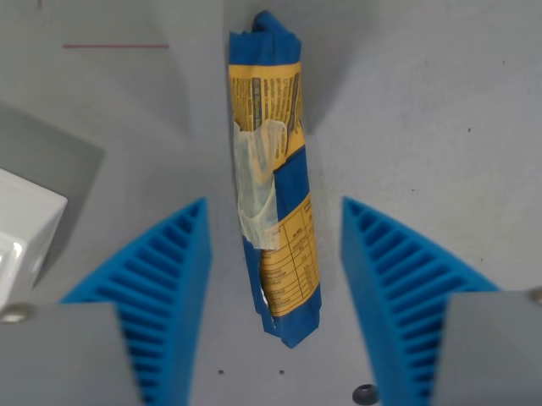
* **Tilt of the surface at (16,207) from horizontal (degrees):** 90 degrees
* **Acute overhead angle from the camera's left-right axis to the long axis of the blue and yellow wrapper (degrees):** 83 degrees
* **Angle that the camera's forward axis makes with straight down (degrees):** 26 degrees
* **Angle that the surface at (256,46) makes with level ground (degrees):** 46 degrees
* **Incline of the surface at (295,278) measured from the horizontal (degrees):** 41 degrees
